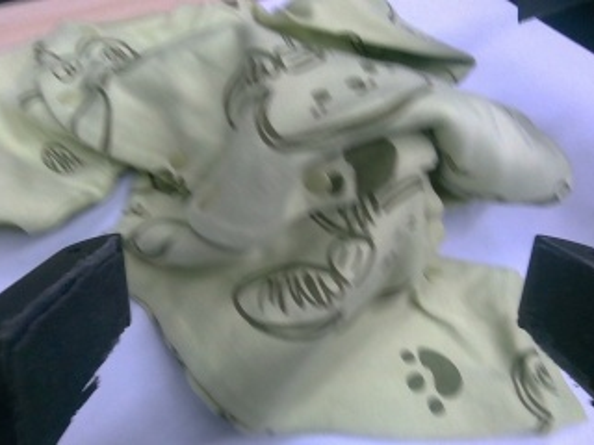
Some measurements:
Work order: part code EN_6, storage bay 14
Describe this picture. A crumpled pale green fabric with paw prints and cartoon drawings lies on a whitish surface, with dark gripper fingers at the edges.
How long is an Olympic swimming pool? 50 metres
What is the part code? EN_6
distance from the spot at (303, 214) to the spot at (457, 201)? 14.3 centimeters.
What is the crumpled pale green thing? It is a piece of printed fabric.
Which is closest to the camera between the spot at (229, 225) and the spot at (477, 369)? The spot at (229, 225).
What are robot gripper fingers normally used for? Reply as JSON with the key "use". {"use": "grasping and holding objects"}
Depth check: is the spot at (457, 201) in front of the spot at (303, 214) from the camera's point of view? No.
